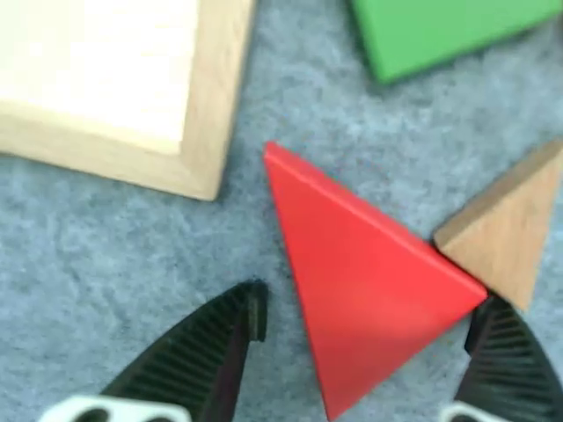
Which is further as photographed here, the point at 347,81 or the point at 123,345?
the point at 123,345

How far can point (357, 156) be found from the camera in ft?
0.320

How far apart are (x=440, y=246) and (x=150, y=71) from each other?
7.9 cm

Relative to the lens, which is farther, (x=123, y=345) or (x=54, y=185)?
(x=123, y=345)

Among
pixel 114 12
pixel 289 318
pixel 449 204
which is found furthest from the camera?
pixel 289 318

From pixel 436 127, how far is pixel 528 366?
5.5cm

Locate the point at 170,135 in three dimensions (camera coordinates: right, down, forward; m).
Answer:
(-0.028, -0.018, 0.092)

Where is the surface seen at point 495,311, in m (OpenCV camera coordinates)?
(0.053, 0.026, 0.102)

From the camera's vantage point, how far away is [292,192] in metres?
0.089

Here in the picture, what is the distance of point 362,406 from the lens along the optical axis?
0.471ft

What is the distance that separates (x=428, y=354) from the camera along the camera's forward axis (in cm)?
13.0

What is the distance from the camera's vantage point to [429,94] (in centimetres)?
9.0

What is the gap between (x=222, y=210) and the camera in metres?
0.106

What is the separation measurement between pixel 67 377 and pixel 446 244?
0.135 metres

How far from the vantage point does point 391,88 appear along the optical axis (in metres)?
0.089

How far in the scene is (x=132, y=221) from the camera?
108 millimetres

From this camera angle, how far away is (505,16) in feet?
0.242

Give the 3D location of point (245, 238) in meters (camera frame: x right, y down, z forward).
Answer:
(-0.012, 0.008, 0.110)

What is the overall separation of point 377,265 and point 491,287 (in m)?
0.033

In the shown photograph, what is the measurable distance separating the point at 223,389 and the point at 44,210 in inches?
2.68

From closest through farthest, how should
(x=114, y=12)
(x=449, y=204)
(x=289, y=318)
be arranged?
(x=114, y=12)
(x=449, y=204)
(x=289, y=318)
